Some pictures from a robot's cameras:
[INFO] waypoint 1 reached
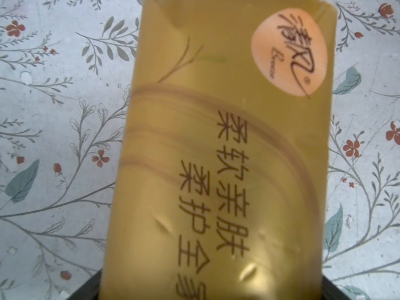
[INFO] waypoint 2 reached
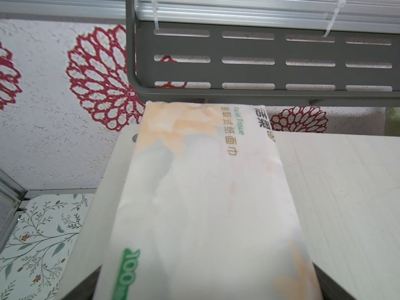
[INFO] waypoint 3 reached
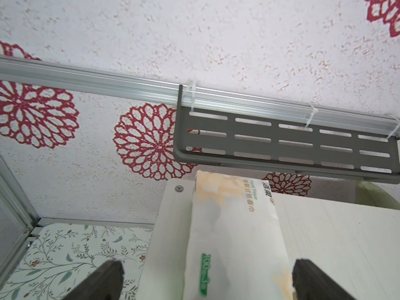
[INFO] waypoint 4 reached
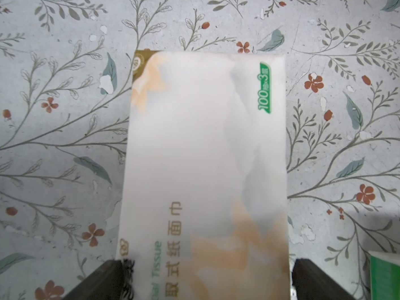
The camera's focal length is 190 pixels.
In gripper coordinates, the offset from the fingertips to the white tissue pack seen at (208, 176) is three millimetres left, thirty-nine millimetres up and nineteen millimetres forward.
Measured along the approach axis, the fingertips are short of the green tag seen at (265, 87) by forty-six millimetres.
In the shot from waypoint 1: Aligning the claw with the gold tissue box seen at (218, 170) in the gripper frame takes one millimetre right and sixty-one millimetres up.
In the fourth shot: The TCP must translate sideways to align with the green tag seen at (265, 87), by twenty-eight millimetres right.
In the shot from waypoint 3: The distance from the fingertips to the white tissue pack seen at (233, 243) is fifty-three millimetres.
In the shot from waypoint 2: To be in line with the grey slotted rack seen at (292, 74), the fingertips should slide one hundred five millimetres right.
